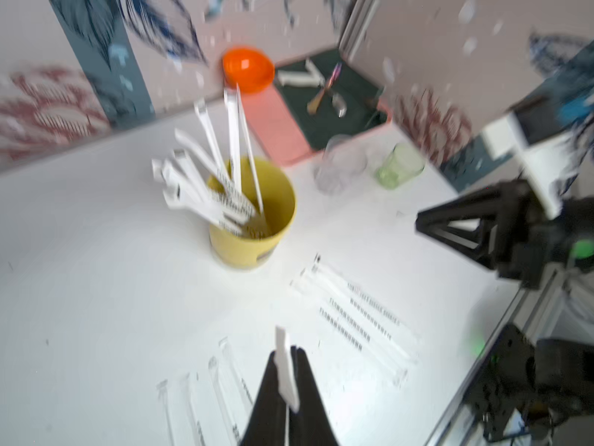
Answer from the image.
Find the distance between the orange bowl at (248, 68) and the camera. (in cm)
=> 58.0 cm
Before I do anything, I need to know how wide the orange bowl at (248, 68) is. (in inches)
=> 4.5 in
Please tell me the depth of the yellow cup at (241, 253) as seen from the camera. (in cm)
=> 32.7 cm
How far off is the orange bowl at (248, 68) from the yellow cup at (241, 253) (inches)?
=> 17.6 in
